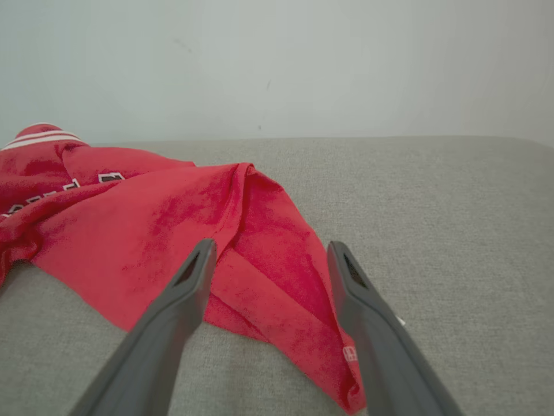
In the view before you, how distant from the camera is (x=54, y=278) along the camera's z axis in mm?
212

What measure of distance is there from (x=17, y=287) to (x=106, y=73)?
559 mm

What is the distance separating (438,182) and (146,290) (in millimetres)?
281

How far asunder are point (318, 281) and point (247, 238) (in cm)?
6.1

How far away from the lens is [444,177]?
0.293 m

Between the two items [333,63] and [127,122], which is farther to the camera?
[127,122]

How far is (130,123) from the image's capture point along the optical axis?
68.1 cm

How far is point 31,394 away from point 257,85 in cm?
58.6

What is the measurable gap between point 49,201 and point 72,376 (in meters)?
0.129

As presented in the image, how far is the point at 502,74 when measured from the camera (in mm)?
536

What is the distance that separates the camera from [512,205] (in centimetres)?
25.6

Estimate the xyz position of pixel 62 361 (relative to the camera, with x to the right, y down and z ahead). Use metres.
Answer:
(-0.135, 0.097, 0.164)

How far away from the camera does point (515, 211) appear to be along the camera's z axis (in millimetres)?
249

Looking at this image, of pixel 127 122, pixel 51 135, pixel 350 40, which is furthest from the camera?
pixel 127 122

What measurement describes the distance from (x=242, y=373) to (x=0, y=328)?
17.9 centimetres

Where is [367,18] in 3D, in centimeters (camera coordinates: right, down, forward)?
(15.7, -33.0, 51.0)

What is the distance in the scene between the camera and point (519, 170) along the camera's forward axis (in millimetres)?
305

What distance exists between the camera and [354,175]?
30.1 centimetres

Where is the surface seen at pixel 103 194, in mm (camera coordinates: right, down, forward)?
(-128, -10, 205)

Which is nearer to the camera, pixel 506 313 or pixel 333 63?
pixel 506 313

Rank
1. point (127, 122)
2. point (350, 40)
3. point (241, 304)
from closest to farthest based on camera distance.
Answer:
point (241, 304), point (350, 40), point (127, 122)

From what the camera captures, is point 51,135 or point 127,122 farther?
point 127,122

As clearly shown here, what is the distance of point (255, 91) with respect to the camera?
0.608 metres
